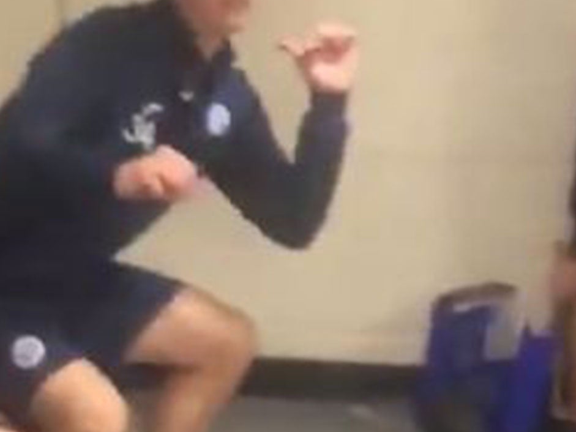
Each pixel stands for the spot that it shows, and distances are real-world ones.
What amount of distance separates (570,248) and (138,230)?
0.95 m

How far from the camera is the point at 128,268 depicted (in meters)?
3.03

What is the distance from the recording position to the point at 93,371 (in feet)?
9.36

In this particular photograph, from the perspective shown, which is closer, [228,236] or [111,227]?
[111,227]

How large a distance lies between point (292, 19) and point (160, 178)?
122 centimetres

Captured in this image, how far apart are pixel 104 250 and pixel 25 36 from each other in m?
0.97

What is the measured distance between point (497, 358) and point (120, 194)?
4.11 ft

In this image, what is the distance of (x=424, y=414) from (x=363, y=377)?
1.03 ft

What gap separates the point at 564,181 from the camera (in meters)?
3.87

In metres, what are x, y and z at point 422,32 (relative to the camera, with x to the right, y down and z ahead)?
(0.25, -0.33, 3.81)

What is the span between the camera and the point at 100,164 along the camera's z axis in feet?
9.10

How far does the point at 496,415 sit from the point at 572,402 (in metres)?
0.16

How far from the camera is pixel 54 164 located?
9.12 feet

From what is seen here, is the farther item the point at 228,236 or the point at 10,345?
the point at 228,236

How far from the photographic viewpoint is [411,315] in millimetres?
3965

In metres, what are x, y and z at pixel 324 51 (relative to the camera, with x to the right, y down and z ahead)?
(0.05, -0.23, 2.87)

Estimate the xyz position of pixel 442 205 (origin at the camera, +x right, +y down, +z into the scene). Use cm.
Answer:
(29, -2, 390)

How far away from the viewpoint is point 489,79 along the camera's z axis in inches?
151

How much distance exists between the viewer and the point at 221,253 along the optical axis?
12.9 ft

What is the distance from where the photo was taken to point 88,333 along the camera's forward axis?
294 cm

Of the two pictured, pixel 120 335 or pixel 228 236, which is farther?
pixel 228 236
